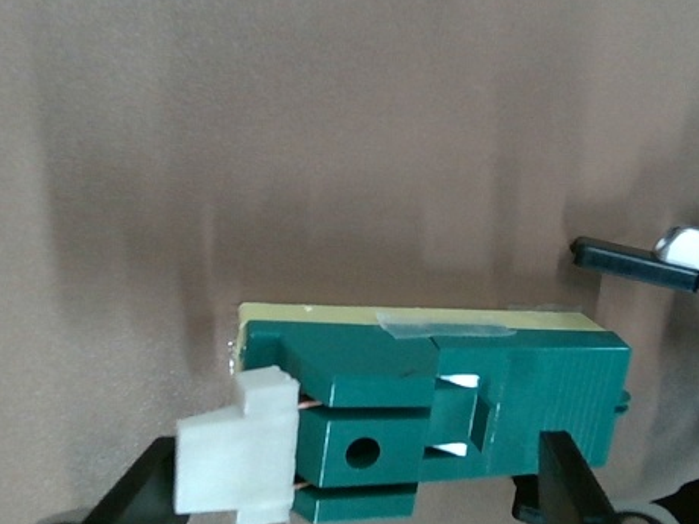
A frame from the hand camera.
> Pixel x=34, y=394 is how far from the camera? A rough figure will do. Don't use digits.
eighteen centimetres
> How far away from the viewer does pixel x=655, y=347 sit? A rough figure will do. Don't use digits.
twenty-two centimetres
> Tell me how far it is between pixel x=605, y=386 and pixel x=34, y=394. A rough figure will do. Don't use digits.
seventeen centimetres
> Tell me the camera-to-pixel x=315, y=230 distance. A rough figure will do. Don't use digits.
eighteen centimetres
